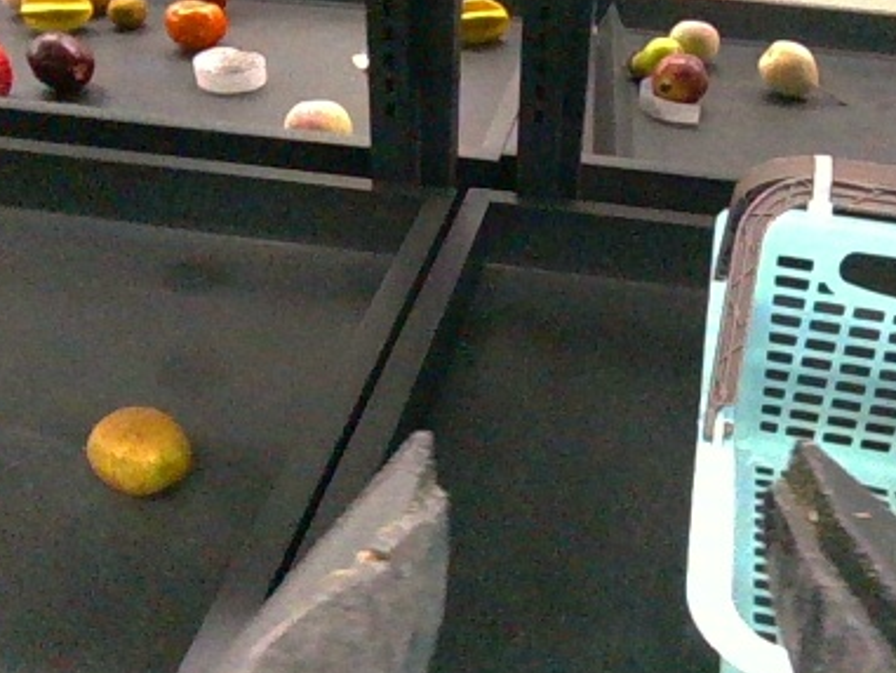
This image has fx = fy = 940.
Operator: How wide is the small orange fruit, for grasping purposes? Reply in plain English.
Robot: To grasp the small orange fruit, the gripper must open about 7.3 centimetres.
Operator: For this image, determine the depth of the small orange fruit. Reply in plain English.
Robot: From the lens, the small orange fruit is about 66.3 centimetres away.
